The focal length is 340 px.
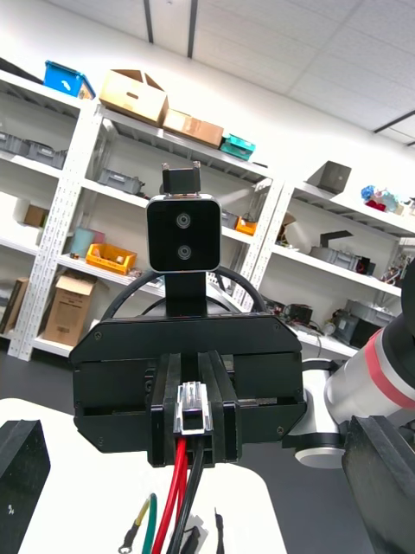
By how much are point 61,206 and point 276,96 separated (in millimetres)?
1962

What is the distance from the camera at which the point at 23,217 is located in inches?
97.98

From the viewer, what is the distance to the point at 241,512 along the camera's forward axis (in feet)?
2.452

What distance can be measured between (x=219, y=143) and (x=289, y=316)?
1476mm

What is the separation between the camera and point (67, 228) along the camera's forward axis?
90.53 inches

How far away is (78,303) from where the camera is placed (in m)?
2.364

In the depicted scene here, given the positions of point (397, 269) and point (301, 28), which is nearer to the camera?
point (301, 28)

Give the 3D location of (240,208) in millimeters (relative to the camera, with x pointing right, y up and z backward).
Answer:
(305, 569, -2863)

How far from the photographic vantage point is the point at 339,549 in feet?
5.176

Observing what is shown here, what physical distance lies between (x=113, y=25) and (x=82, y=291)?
207.4cm

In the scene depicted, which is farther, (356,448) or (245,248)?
(245,248)

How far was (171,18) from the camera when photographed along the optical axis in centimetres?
233.0

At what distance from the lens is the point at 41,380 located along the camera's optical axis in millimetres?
2055

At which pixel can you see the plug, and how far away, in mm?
(191,414), 105 mm

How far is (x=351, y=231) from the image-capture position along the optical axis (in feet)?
9.475

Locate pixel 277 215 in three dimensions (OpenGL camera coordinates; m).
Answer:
(0.510, 0.427, -2.388)

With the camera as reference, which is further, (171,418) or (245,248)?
(245,248)

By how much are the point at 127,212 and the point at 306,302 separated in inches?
66.10
